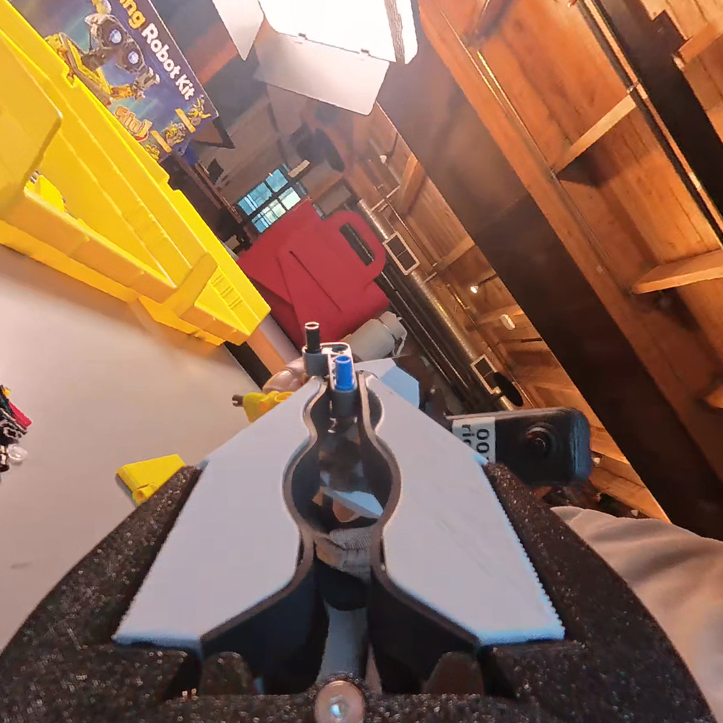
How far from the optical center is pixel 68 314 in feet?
1.157

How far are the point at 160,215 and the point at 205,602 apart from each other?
530mm

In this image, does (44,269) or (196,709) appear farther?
(44,269)

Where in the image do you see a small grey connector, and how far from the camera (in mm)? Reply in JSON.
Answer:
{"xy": [327, 357], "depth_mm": 139}

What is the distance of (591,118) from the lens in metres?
3.761

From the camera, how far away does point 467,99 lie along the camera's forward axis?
162.96 inches

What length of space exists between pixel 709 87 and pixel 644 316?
5.923 feet

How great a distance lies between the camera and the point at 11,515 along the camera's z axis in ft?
0.579

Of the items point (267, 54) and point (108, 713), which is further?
point (267, 54)

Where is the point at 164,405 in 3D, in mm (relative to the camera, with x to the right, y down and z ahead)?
(-173, 43, 385)

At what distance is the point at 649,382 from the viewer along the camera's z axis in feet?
13.872

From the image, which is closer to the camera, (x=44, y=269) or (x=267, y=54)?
(x=44, y=269)

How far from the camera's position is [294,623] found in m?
0.065

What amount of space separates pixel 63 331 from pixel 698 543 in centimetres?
51.8

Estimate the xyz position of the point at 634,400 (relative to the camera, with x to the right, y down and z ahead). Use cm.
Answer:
(255.8, 42.4, 426.1)

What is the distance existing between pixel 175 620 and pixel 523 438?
0.235 m

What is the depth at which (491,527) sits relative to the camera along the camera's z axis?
0.258 ft

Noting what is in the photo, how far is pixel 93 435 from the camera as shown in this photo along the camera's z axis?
0.265m
